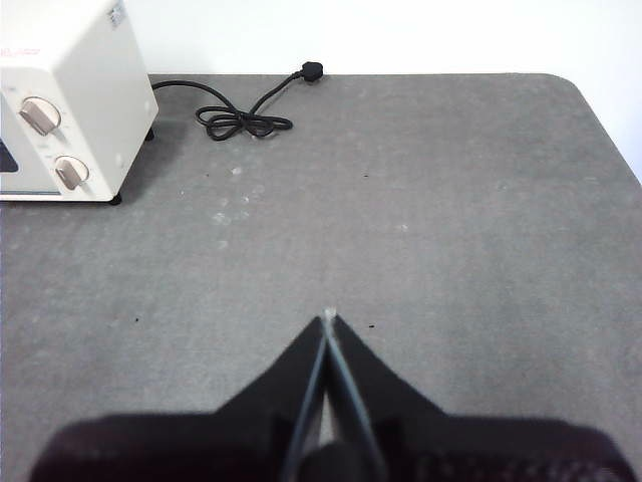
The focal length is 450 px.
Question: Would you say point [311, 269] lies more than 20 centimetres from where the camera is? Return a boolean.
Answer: true

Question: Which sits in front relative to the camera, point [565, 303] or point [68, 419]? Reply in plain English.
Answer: The closer one is point [68, 419].

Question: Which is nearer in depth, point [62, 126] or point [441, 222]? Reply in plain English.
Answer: It looks like point [62, 126] is nearer.

